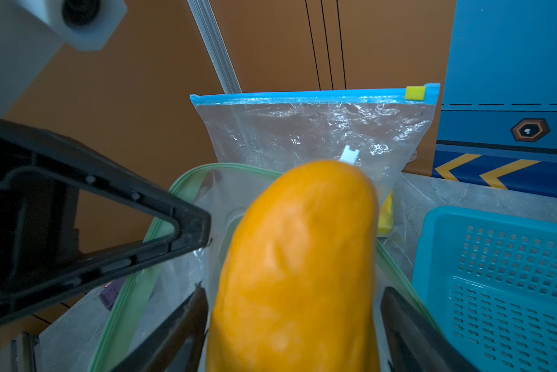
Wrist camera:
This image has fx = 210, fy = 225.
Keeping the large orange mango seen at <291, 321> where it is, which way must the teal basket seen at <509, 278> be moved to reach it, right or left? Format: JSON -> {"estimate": "left"}
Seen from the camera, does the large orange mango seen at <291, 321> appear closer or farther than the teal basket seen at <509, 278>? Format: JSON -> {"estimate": "closer"}
